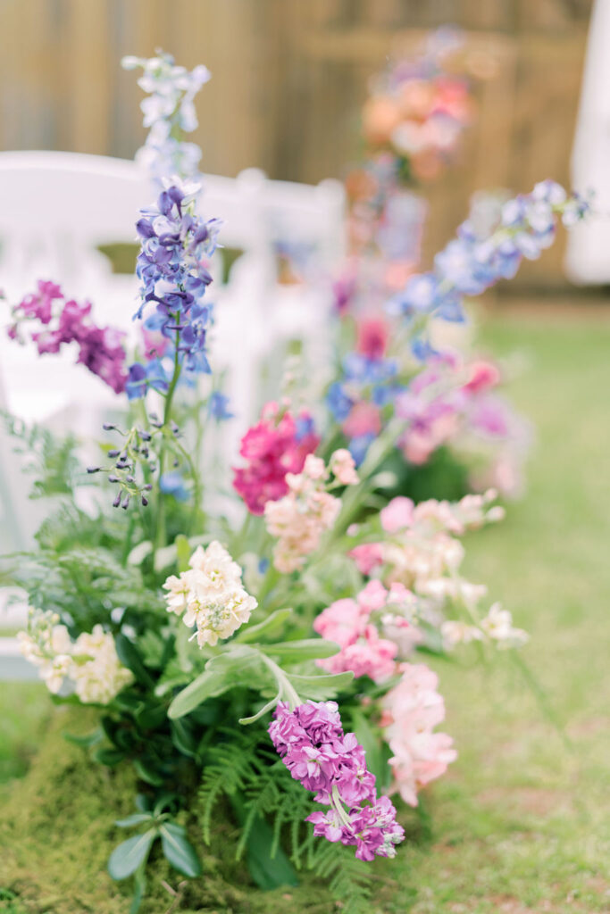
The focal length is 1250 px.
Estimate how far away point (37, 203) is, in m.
1.520
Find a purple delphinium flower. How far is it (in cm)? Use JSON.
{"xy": [175, 281], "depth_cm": 94.8}
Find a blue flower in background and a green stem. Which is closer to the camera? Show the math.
Blue flower in background: pixel (489, 253), depth ≈ 122.8 cm
Green stem: pixel (162, 453), depth ≈ 102.6 cm
Depths: 102.6 < 122.8
Closer: green stem
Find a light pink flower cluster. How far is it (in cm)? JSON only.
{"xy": [423, 539], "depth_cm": 115.7}
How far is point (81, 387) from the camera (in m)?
1.526
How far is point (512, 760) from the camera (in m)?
1.326
